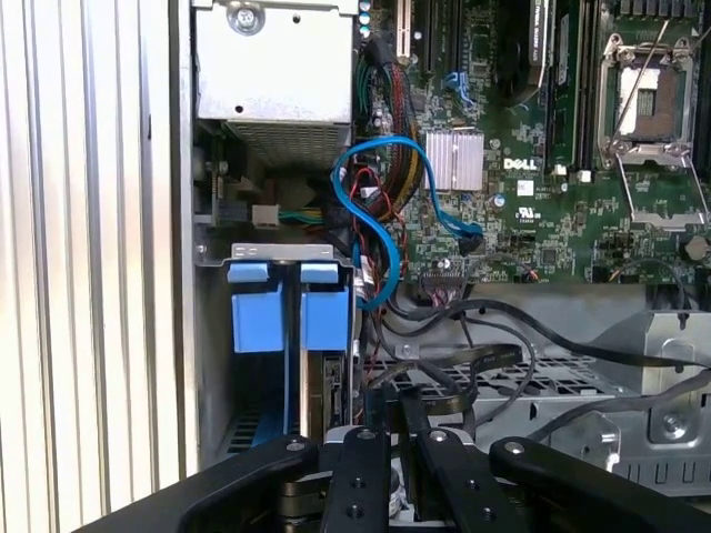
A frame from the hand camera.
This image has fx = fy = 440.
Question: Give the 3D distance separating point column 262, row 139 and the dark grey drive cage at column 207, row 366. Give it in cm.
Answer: approximately 11.5 cm

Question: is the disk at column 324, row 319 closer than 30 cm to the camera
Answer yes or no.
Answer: yes

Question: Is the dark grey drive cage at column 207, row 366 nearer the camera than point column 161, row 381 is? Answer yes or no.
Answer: yes

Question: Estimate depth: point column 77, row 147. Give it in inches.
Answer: approximately 12.7 in

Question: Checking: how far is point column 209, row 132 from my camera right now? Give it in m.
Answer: approximately 0.197 m

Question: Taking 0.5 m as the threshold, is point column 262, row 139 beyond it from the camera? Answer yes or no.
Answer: no

